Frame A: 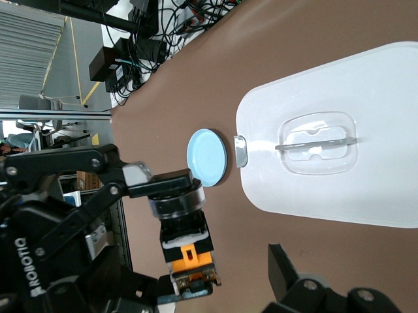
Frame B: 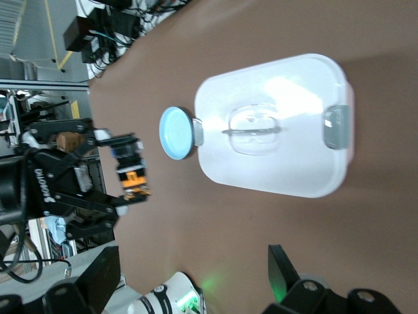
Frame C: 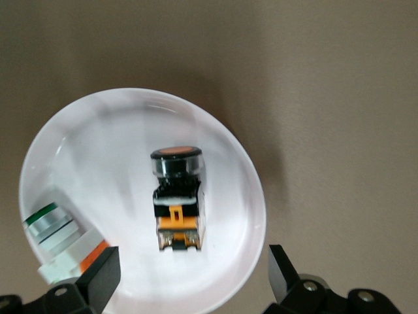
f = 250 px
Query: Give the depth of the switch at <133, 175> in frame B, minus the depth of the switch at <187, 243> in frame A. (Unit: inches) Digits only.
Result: 7.8
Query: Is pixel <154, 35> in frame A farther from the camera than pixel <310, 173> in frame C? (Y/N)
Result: Y
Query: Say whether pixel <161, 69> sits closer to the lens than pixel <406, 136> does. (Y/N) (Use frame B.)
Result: N
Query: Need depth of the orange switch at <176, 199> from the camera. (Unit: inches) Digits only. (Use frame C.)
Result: 6.2
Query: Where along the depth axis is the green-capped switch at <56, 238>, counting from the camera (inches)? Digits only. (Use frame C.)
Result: 7.3
